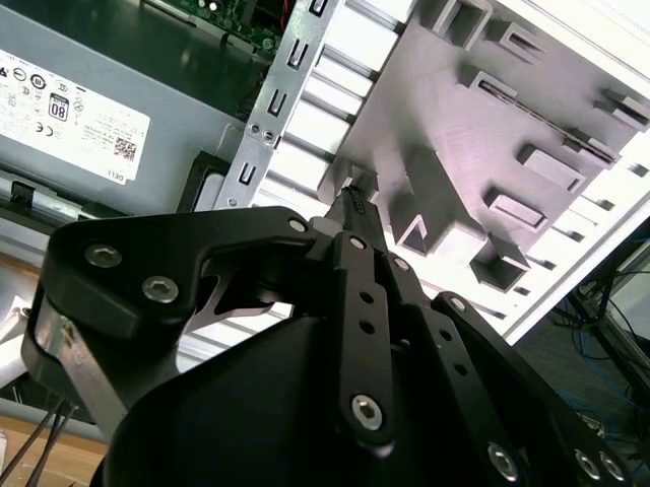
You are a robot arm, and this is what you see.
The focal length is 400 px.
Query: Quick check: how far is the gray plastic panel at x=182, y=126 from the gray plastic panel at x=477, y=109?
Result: 247 millimeters
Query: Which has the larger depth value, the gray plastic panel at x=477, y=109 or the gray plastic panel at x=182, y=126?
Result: the gray plastic panel at x=477, y=109
